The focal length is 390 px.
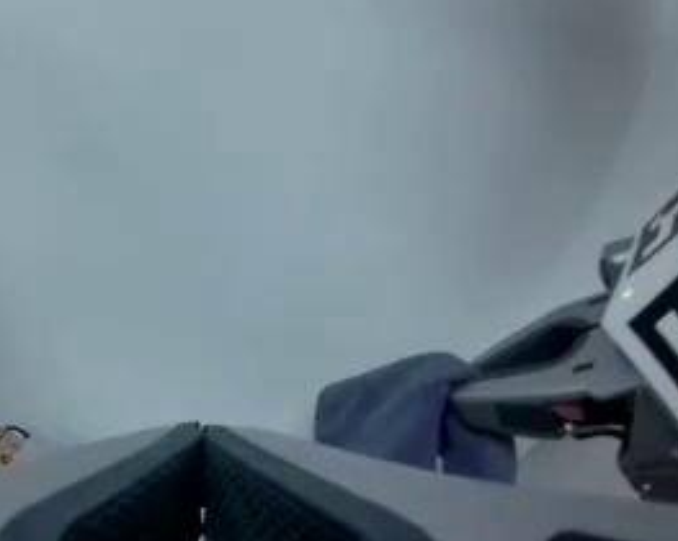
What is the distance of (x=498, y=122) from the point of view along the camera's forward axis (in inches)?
12.98

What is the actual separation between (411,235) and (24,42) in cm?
42.5

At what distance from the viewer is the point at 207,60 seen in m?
0.289

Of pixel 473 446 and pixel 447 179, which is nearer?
pixel 473 446

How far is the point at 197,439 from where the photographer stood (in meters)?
0.096

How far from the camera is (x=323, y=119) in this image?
0.320 meters

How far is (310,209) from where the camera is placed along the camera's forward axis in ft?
1.176

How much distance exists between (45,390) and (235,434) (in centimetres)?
53.4

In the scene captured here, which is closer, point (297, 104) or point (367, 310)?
point (297, 104)

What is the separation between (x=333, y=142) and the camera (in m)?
0.330

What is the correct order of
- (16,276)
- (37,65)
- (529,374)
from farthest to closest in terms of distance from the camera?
(16,276), (37,65), (529,374)

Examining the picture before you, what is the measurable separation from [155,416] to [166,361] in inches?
3.93

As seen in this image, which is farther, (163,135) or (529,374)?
(163,135)

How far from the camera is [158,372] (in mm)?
437

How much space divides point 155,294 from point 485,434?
1.091 ft

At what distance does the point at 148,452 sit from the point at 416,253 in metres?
0.327

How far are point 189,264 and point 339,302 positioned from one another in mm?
158

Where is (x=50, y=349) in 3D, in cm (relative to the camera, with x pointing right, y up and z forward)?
(-37.1, -11.6, 41.6)

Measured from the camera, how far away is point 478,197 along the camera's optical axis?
358 mm

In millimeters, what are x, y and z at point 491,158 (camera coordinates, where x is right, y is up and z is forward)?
(135, 94, 343)

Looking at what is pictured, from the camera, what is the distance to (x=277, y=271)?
1.269ft

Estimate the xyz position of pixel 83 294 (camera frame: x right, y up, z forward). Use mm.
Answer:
(-291, -35, 386)

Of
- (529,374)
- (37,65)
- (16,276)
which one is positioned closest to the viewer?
(529,374)
